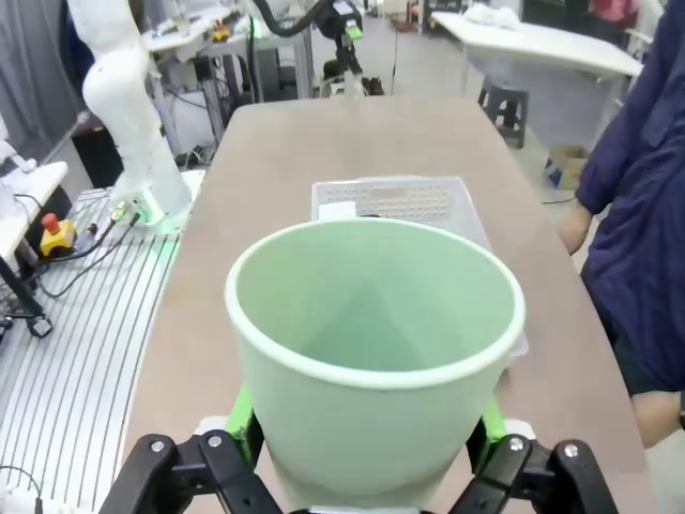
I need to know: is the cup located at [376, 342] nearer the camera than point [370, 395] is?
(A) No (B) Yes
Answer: (A) No
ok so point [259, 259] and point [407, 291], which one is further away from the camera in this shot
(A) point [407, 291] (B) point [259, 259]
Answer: (A) point [407, 291]
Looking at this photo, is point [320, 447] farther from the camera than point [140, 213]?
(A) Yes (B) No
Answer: (B) No
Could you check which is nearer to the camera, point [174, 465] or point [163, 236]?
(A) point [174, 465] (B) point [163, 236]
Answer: (A) point [174, 465]
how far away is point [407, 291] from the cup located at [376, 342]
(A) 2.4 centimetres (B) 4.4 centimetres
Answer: (A) 2.4 centimetres
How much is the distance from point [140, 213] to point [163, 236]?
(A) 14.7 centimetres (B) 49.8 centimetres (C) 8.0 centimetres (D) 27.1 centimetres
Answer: (C) 8.0 centimetres
